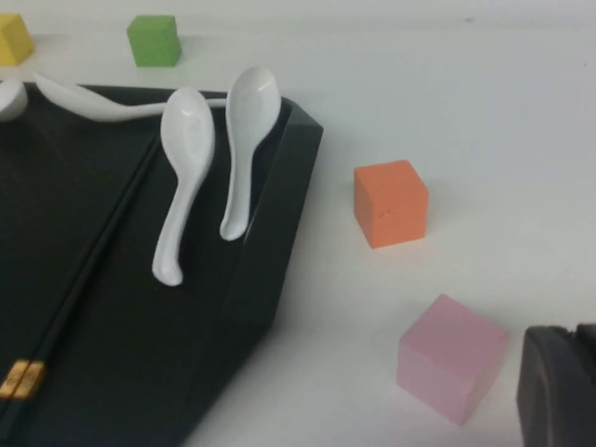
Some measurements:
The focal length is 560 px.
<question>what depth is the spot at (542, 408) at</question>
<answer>8.4 cm</answer>
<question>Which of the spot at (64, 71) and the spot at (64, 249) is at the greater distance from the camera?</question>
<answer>the spot at (64, 71)</answer>
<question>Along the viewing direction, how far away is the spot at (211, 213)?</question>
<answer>36.0 cm</answer>
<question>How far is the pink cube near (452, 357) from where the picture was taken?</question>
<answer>23.0 cm</answer>
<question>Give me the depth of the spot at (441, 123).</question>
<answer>43.0 cm</answer>
